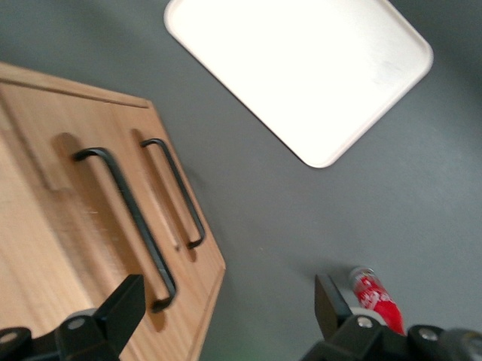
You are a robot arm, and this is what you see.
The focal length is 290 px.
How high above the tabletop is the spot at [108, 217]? 0.275 meters
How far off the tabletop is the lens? 0.523 meters
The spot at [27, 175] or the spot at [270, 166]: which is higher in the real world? The spot at [27, 175]
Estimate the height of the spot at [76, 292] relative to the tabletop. 0.337 meters
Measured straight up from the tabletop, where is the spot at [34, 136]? 0.305 meters
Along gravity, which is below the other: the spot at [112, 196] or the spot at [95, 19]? The spot at [95, 19]
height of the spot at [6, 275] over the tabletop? 0.337 meters
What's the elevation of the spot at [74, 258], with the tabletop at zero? 0.330 meters
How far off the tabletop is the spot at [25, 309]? 0.337 meters
